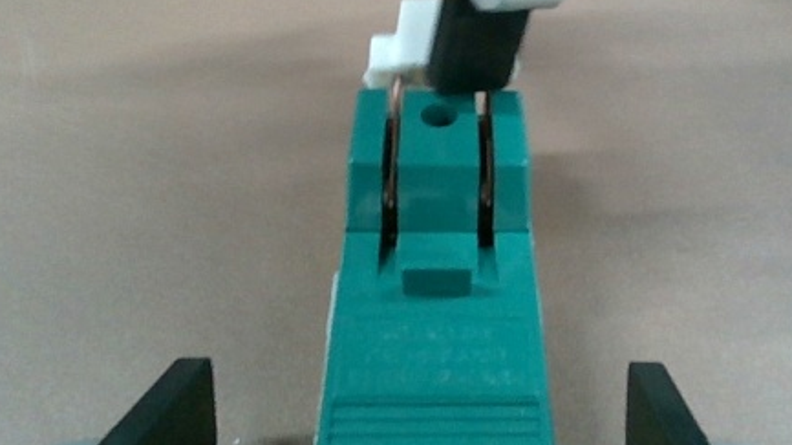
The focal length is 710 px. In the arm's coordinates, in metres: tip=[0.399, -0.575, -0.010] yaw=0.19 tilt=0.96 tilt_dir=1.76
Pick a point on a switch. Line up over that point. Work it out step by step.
Switch: at (438, 367)
Spot straight below the gripper: (420, 402)
Error right in the picture ~ 0.005 m
Error up in the picture ~ -0.010 m (measured in the arm's xy plane; from this camera angle, the point appears above the landing spot)
Picture right, in the arm's axes = (cos(yaw), sin(yaw)) = (cos(0.19), sin(0.19)) = (0.982, 0.189)
Picture up, in the arm's axes = (-sin(yaw), cos(yaw)) = (-0.189, 0.982)
Move = error right * picture right + error up * picture up = 0.005 * (0.982, 0.189) + (-0.010) * (-0.189, 0.982) = (0.007, -0.009) m
Target = tip + move = (0.399, -0.575) + (0.007, -0.009) = (0.406, -0.584) m
Distance to move = sqrt(0.007**2 + (-0.009)**2) = 0.011 m
Lined up already (within 0.02 m)? 0.011 < 0.02, so yes
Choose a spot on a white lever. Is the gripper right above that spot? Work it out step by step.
White lever: at (405, 44)
Spot straight below the gripper: (420, 402)
Error right in the picture ~ -0.004 m
Error up in the picture ~ 0.069 m
Picture right, in the arm's axes = (cos(yaw), sin(yaw)) = (cos(0.19), sin(0.19)) = (0.982, 0.189)
Picture up, in the arm's axes = (-sin(yaw), cos(yaw)) = (-0.189, 0.982)
Move = error right * picture right + error up * picture up = -0.004 * (0.982, 0.189) + 0.069 * (-0.189, 0.982) = (-0.017, 0.067) m
Target = tip + move = (0.399, -0.575) + (-0.017, 0.067) = (0.382, -0.508) m
Distance to move = sqrt((-0.017)**2 + 0.067**2) = 0.069 m
Lined up (within 0.02 m)? 0.069 >= 0.02, so no
